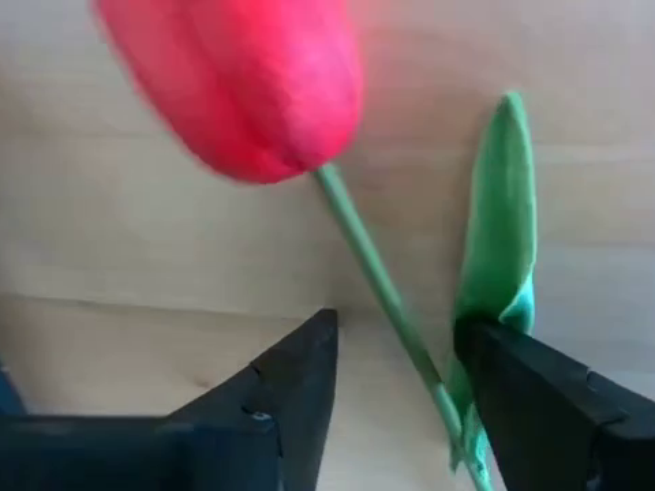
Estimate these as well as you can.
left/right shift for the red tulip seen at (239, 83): Left by 2.8 cm.
